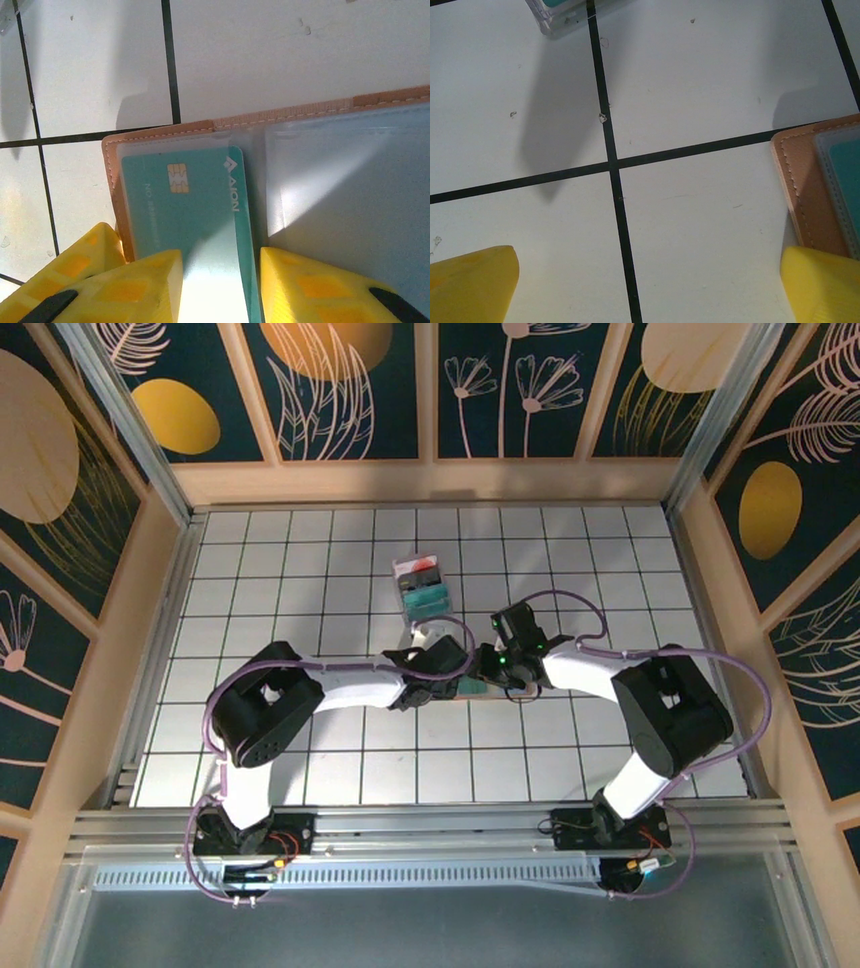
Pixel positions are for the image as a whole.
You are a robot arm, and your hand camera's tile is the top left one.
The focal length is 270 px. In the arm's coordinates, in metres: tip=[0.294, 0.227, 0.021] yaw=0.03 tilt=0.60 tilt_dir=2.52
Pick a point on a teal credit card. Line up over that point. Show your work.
Teal credit card: at (194, 201)
Spot straight below the gripper: (222, 261)
Error right in the image ≈ -0.009 m
Error up in the image ≈ 0.020 m
Image right, in the arm's axes = (cos(yaw), sin(yaw)) = (cos(0.03), sin(0.03)) = (1.000, 0.030)
Image up, in the arm's axes = (-sin(yaw), cos(yaw)) = (-0.030, 1.000)
Move = error right × image right + error up × image up = -0.009 × (1.000, 0.030) + 0.020 × (-0.030, 1.000) = (-0.010, 0.020) m
Target = tip + move = (0.294, 0.227) + (-0.010, 0.020) = (0.284, 0.247) m
Length of the move = √((-0.010)² + 0.020²) = 0.022 m
Lined up before the move (within 0.02 m)? 0.022 ≥ 0.02, so no
